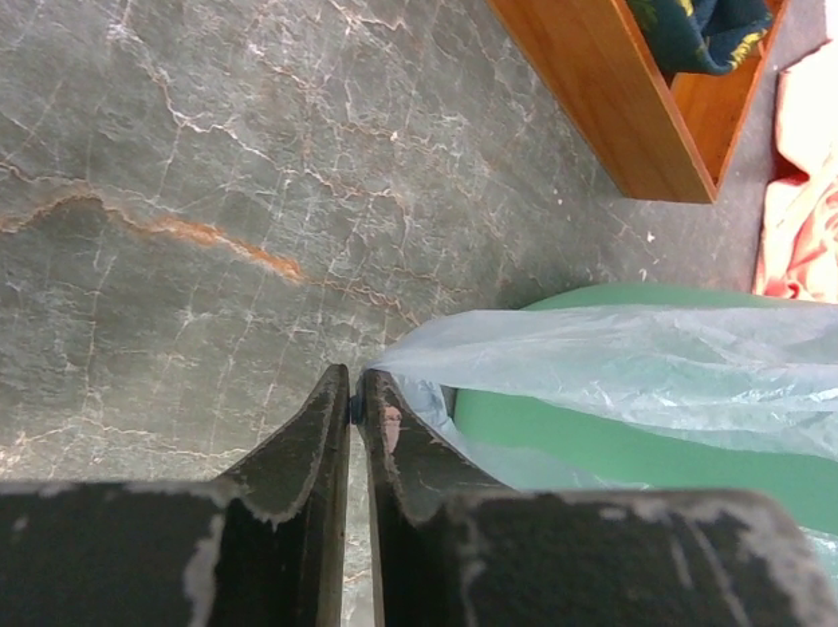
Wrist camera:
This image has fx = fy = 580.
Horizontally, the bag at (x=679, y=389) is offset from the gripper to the right.
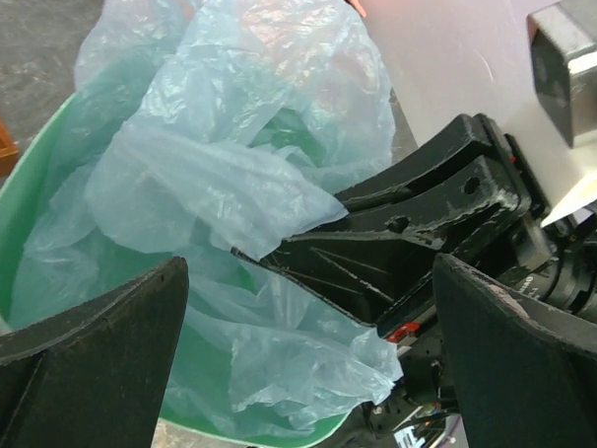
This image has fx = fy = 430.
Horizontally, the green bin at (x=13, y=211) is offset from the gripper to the left.
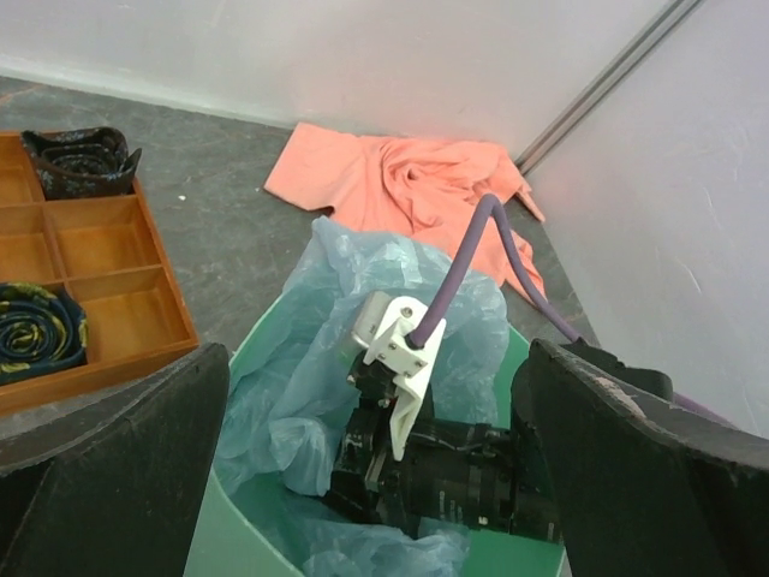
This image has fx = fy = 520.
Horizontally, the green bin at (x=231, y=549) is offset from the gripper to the left.
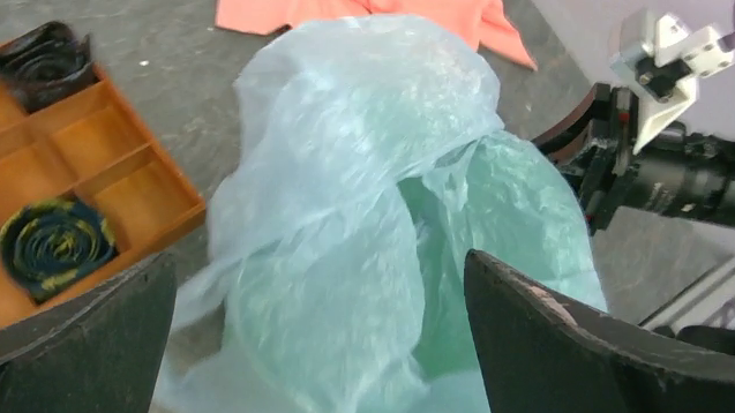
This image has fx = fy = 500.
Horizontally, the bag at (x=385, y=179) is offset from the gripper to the right.
